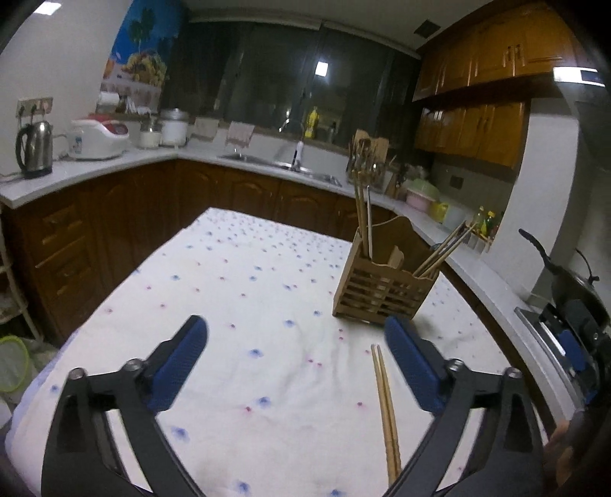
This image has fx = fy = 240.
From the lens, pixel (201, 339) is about 0.10 metres away.
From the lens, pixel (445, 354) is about 0.34 metres away.
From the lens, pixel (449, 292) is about 0.57 metres away.
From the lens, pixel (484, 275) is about 0.66 metres away.
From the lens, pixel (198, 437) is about 0.16 metres away.
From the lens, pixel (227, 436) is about 0.17 metres away.
